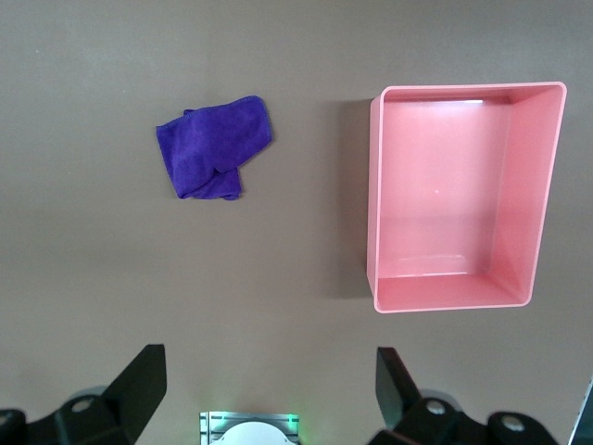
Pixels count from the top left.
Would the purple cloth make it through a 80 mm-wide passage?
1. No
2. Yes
1. No
